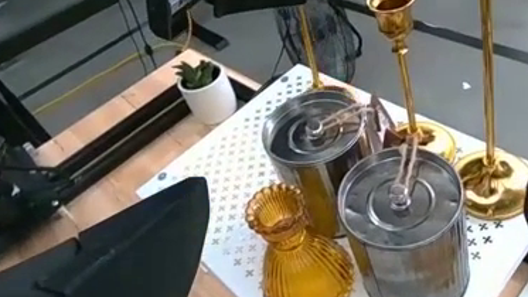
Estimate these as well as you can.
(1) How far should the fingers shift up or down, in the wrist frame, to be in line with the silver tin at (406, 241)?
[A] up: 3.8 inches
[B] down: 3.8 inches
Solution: [B] down: 3.8 inches
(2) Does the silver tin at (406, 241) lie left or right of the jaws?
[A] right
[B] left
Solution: [A] right
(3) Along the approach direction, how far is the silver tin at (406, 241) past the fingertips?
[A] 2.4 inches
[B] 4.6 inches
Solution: [B] 4.6 inches
